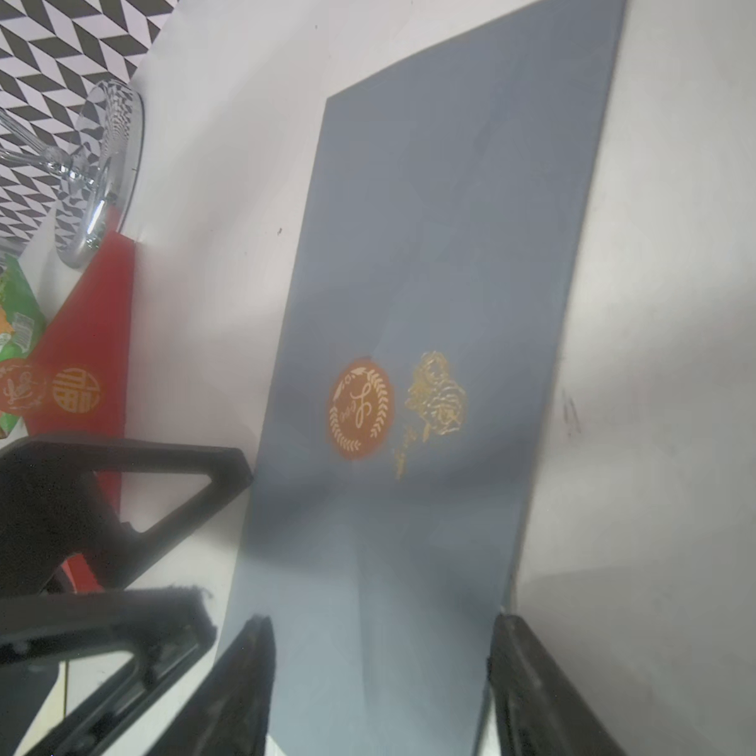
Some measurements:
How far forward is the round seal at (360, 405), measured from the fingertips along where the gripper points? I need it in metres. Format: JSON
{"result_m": 0.055}

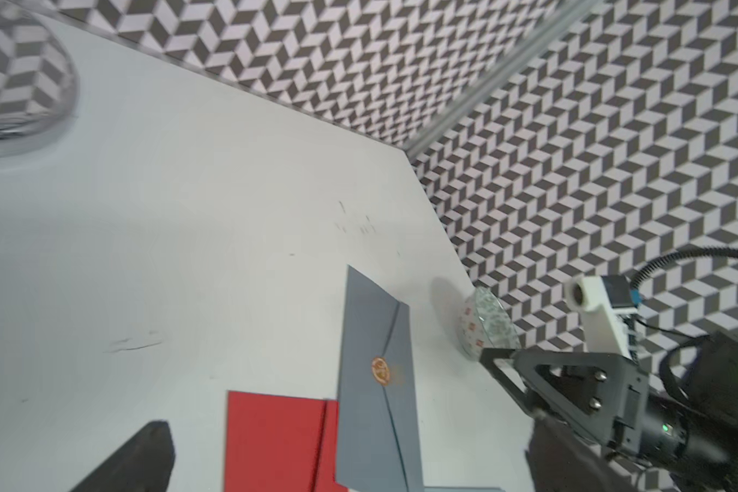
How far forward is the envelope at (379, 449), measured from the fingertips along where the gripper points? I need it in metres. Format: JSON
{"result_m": 0.158}

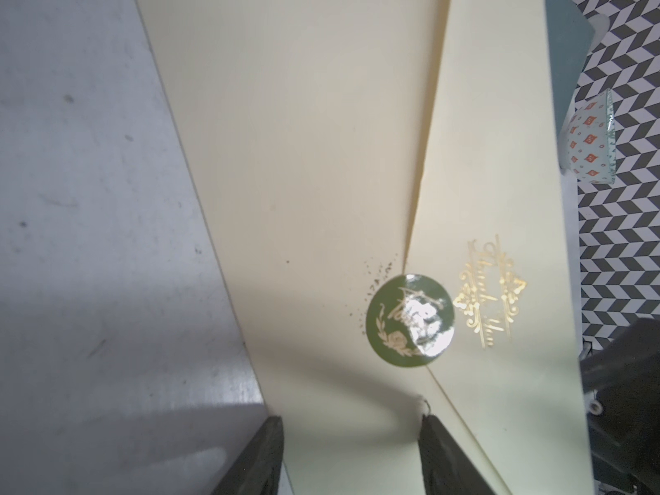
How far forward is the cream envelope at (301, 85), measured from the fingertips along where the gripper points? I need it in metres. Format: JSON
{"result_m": 0.034}

